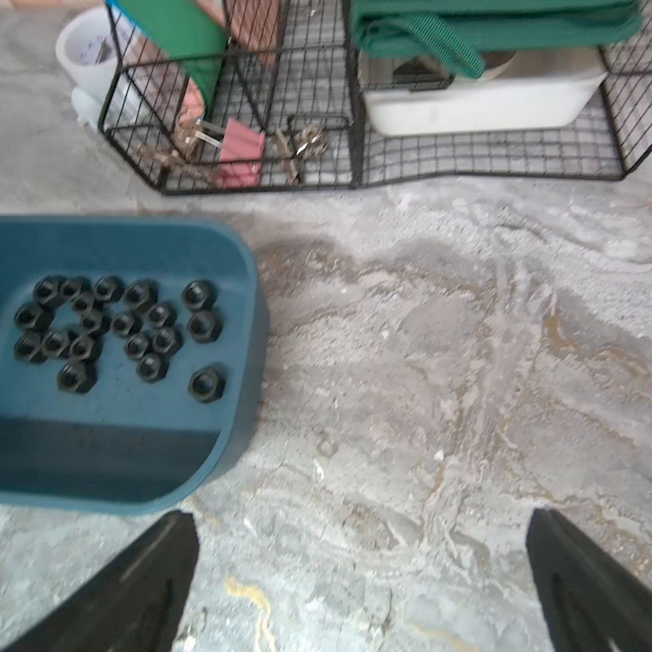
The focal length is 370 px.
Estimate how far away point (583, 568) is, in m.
0.072
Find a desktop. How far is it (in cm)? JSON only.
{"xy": [541, 338], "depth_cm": 26.6}
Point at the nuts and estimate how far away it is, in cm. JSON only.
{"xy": [118, 327], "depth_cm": 28.6}
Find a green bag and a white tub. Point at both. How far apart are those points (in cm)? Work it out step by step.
Green bag: pixel (485, 22), depth ≈ 22.1 cm
White tub: pixel (480, 107), depth ≈ 28.4 cm
Offset in the image plane ≈ 2.1 cm
Depth offset = 28.4 − 22.1 = 6.3 cm
Straight-line distance = √(offset in the image plane² + depth offset²) = √(2.1² + 6.3²) = 6.6 cm
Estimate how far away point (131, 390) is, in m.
0.273
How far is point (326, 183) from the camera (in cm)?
31.9
